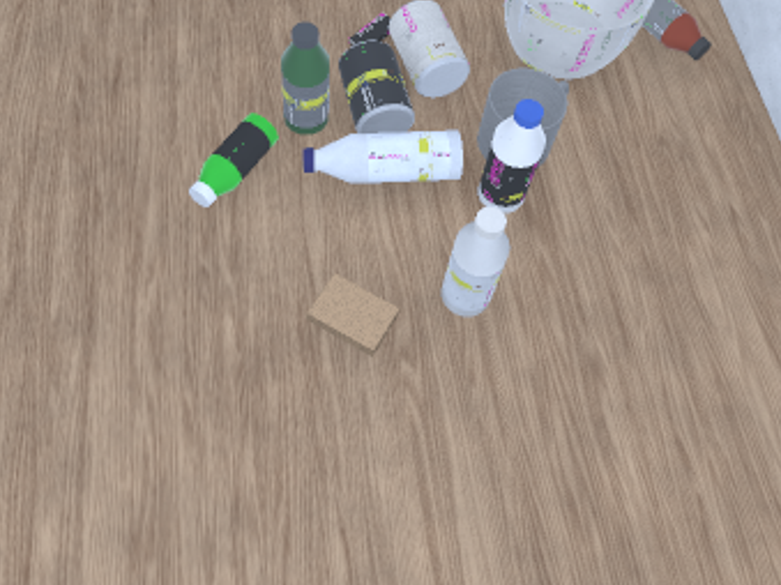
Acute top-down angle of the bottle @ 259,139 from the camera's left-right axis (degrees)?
58°
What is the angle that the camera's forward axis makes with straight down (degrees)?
26°
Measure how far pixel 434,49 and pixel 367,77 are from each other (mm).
95 mm
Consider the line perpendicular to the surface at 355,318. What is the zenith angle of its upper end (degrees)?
0°
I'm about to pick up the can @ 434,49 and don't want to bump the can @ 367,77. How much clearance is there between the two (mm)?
11 mm
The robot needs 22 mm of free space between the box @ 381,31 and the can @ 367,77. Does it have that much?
yes
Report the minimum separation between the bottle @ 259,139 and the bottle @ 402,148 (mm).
39 mm
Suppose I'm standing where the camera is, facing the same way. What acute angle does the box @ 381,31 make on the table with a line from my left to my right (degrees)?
48°
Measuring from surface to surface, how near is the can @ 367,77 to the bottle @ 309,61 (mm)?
22 mm
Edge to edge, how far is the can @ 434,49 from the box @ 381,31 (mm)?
13 mm
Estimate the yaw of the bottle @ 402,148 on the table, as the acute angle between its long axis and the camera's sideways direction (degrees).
5°
